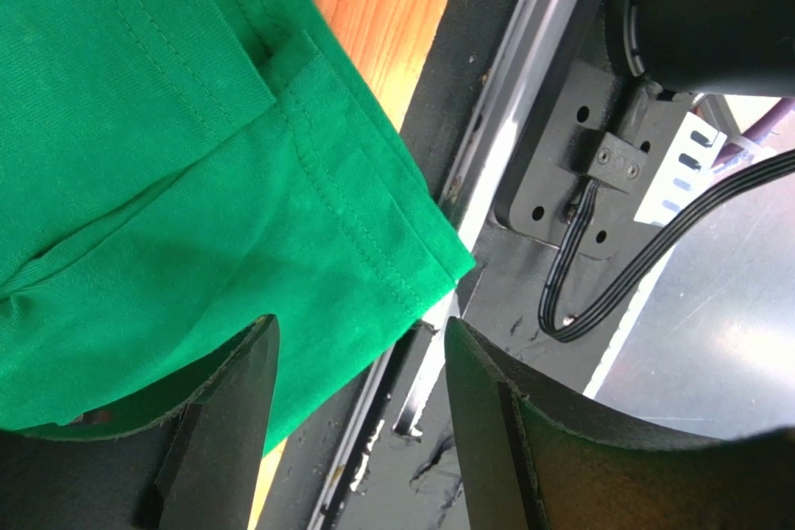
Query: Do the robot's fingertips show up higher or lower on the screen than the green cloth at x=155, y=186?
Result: In the photo, the robot's fingertips appear lower than the green cloth at x=155, y=186.
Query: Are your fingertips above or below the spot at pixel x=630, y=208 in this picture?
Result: The fingertips appear below the spot at pixel x=630, y=208 in the picture.
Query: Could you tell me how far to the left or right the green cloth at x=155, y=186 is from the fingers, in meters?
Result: That's 0.057 meters left.
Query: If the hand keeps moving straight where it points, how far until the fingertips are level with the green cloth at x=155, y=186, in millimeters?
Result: About 21 millimeters, forward only.
